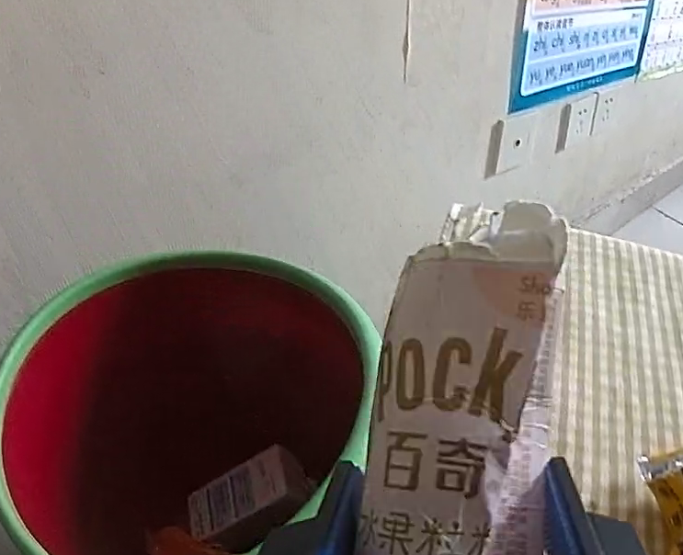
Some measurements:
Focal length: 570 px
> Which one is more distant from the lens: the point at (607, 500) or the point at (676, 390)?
Looks like the point at (676, 390).
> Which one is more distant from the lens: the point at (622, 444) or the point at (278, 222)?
Looks like the point at (278, 222).
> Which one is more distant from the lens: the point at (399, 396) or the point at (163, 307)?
Looks like the point at (163, 307).
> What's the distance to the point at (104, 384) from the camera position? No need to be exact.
Its depth is about 16 inches.
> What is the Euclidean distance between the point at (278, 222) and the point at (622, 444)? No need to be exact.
Approximately 17 inches.
